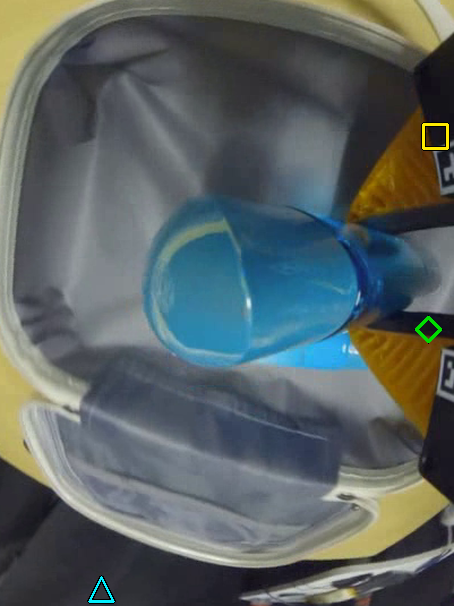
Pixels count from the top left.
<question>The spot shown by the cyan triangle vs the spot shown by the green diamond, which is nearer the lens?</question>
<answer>the spot shown by the green diamond</answer>
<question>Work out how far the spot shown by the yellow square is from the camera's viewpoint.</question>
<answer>70 mm</answer>
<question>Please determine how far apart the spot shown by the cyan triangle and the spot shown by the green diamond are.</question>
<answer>855 mm</answer>
